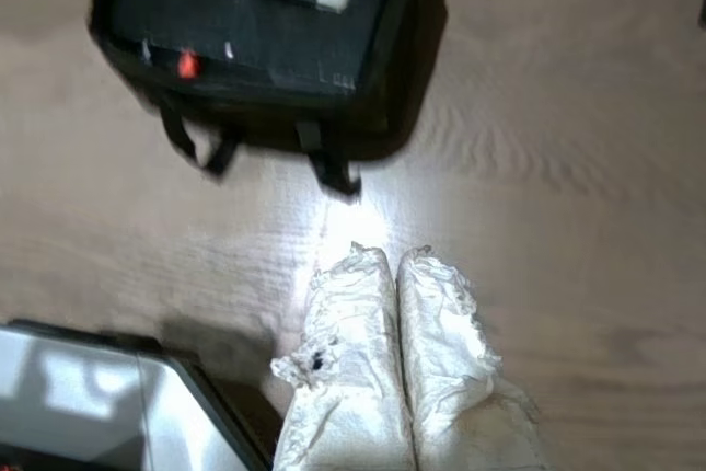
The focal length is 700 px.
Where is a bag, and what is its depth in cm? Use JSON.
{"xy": [267, 20], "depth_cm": 68.0}
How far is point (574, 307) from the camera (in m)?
0.783
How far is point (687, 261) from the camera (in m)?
0.767
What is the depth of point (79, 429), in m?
0.589
